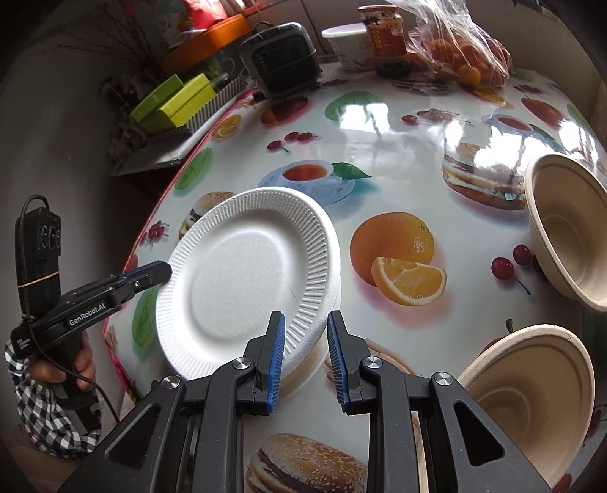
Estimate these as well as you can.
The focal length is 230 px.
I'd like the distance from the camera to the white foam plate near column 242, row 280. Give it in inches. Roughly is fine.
7 in
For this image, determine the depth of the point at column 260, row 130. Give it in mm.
319 mm
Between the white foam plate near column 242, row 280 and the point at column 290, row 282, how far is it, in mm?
41 mm
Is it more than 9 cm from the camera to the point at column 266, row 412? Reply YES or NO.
NO
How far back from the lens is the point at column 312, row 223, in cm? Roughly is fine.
16 cm
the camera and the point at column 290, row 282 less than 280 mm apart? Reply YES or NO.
YES
